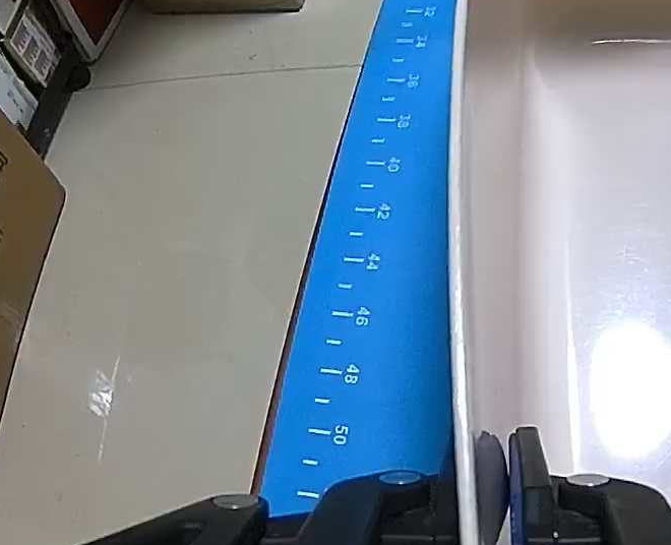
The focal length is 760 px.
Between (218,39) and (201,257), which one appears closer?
(201,257)

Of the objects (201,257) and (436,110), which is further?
(201,257)

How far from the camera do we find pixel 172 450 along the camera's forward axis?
75.0cm

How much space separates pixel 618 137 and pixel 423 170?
0.072m

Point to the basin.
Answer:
(485, 108)

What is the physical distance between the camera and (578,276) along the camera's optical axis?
0.235 meters

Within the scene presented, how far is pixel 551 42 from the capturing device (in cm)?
27.2

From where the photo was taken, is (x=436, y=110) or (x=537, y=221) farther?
(x=436, y=110)

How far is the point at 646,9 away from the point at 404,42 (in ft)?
0.326

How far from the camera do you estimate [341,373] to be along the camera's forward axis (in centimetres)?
24.0

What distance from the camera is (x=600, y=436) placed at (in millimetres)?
209

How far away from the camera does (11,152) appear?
2.685 ft

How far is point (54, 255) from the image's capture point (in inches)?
35.45

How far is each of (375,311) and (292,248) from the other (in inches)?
23.06

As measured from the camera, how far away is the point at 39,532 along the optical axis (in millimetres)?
734

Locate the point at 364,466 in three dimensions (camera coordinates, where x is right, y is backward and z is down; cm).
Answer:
(0.8, -22.3, 5.8)

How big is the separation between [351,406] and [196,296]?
2.015ft

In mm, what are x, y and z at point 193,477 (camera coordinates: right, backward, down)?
(-147, -733, 201)
